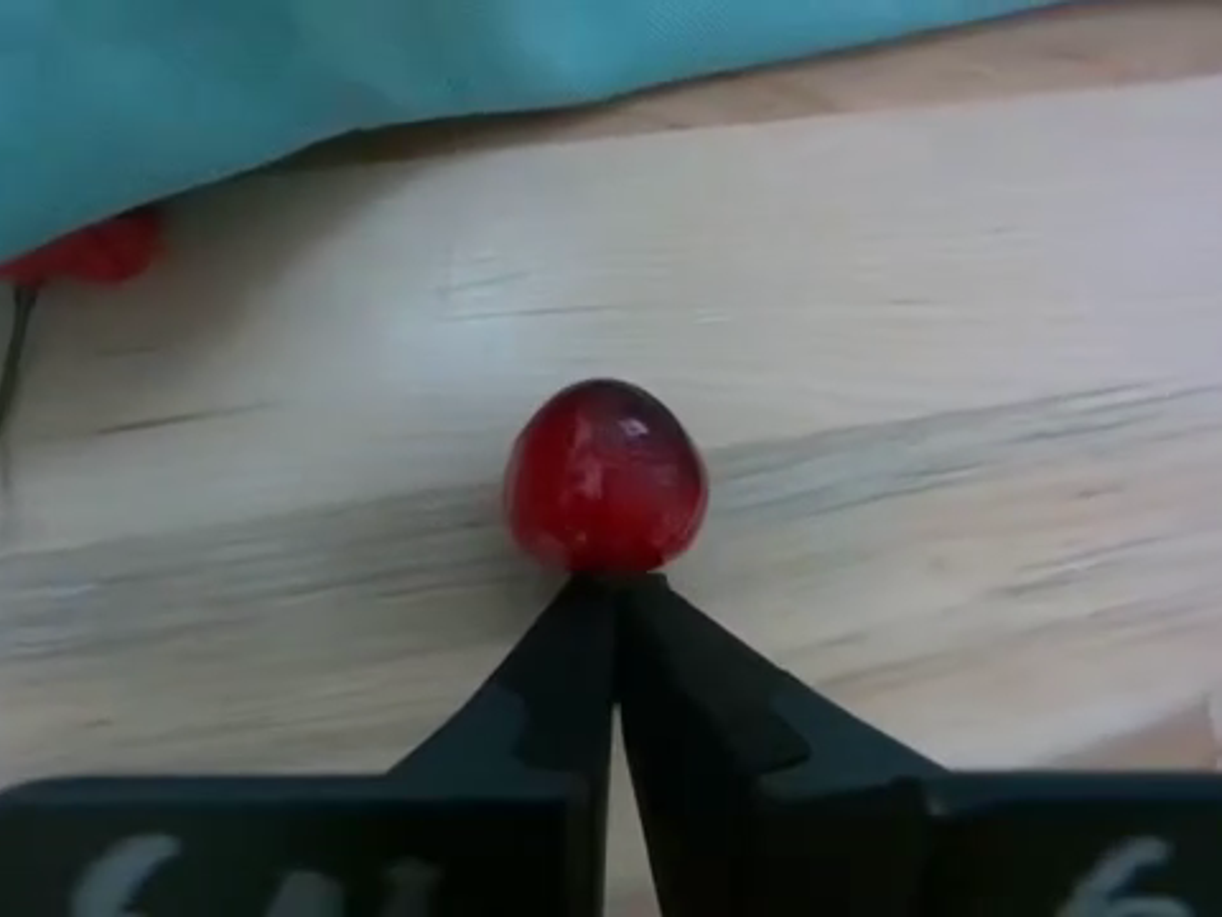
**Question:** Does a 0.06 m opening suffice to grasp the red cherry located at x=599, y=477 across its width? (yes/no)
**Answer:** yes

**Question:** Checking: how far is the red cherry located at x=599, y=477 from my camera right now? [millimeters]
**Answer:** Depth: 100 mm.

